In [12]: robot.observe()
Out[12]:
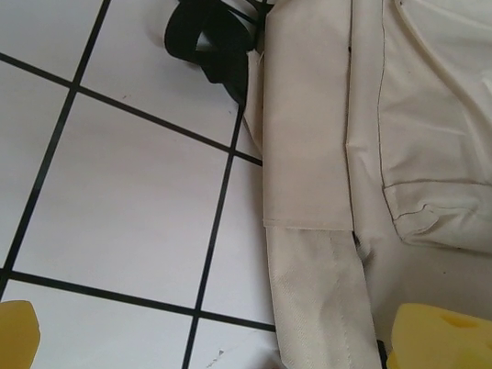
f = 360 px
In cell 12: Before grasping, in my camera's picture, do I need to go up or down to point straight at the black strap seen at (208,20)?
up

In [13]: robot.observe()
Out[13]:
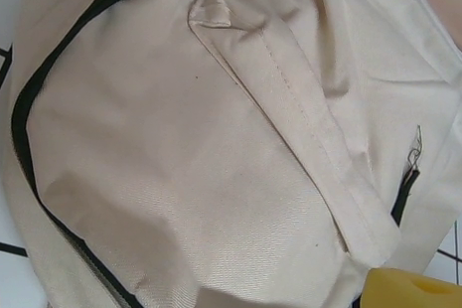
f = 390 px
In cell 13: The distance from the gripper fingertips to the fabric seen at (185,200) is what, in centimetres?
12.2

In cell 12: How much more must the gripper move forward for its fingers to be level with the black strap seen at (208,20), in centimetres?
18.5

